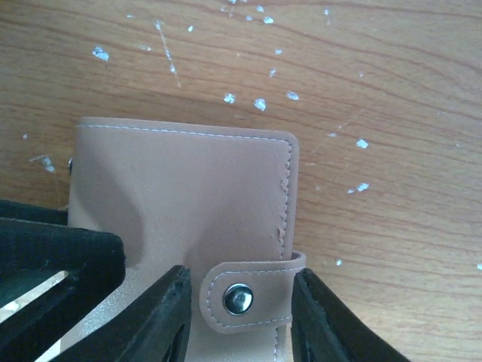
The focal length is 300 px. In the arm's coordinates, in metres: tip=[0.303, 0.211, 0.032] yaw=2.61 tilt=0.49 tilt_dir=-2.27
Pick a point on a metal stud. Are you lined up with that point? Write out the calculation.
Metal stud: at (238, 296)
Going straight down, the gripper lands at: (245, 280)
Offset right in the picture: about -0.002 m
Offset up in the picture: about -0.002 m
Picture right, in the arm's axes = (cos(yaw), sin(yaw)) = (cos(2.61), sin(2.61)) = (-0.862, 0.507)
Picture up, in the arm's axes = (-sin(yaw), cos(yaw)) = (-0.507, -0.862)
Move = offset right * picture right + offset up * picture up = -0.002 * (-0.862, 0.507) + (-0.002) * (-0.507, -0.862) = (0.003, 0.001) m
New position = tip + move = (0.303, 0.211) + (0.003, 0.001) = (0.306, 0.212) m
Distance to move = sqrt(0.003^2 + 0.001^2) = 0.003 m
Lined up (within 0.02 m)? 0.003 < 0.02, so yes
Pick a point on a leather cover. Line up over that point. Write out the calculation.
Leather cover: at (199, 197)
Going straight down, the gripper lands at: (245, 280)
Offset right in the picture: about -0.014 m
Offset up in the picture: about 0.026 m
Picture right, in the arm's axes = (cos(yaw), sin(yaw)) = (cos(2.61), sin(2.61)) = (-0.862, 0.507)
Picture up, in the arm's axes = (-sin(yaw), cos(yaw)) = (-0.507, -0.862)
Move = offset right * picture right + offset up * picture up = -0.014 * (-0.862, 0.507) + 0.026 * (-0.507, -0.862) = (-0.001, -0.030) m
New position = tip + move = (0.303, 0.211) + (-0.001, -0.030) = (0.302, 0.181) m
Distance to move = sqrt((-0.001)^2 + (-0.030)^2) = 0.030 m
Lined up before moving (within 0.02 m)? 0.030 >= 0.02, so no
